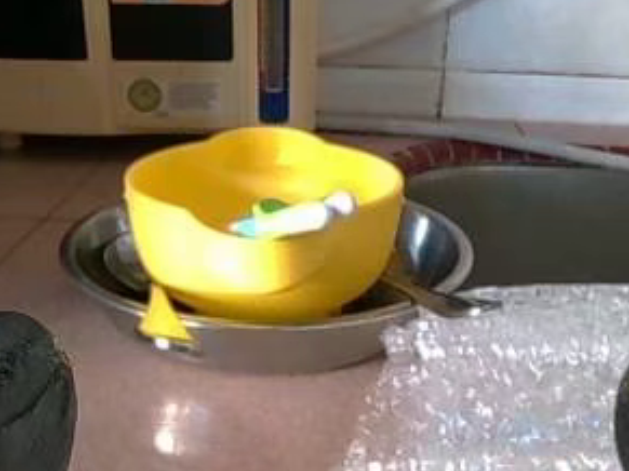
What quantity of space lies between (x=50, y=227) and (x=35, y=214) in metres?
0.025

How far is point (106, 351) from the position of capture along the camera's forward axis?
325mm

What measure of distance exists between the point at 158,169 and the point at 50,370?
27.3 centimetres

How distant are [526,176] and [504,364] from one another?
1.257ft

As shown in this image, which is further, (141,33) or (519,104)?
(519,104)

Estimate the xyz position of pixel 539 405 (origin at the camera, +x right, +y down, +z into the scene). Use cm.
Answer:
(6.2, 4.7, 23.6)

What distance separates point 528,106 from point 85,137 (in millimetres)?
341

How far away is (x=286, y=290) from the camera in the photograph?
0.292 m

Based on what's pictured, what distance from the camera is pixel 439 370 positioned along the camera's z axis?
24.5 cm

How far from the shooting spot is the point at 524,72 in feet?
2.249

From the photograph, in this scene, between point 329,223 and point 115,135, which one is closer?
point 329,223

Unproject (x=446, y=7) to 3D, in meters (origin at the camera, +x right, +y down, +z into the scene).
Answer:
(0.097, -0.168, 0.668)

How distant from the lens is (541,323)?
0.902ft

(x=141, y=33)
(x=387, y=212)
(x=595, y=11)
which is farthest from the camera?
(x=595, y=11)

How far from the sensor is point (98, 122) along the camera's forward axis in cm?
53.3

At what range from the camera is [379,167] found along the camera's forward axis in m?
0.362

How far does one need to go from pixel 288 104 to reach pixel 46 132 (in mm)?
149

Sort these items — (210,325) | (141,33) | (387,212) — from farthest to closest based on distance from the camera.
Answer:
(141,33) → (387,212) → (210,325)

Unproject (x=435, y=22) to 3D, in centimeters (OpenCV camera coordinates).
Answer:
(9.0, -15.8, 67.4)

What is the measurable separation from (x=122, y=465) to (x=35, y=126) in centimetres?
32.6

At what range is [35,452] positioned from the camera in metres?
0.086

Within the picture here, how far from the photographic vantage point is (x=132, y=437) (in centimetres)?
27.2

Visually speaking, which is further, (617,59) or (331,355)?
(617,59)
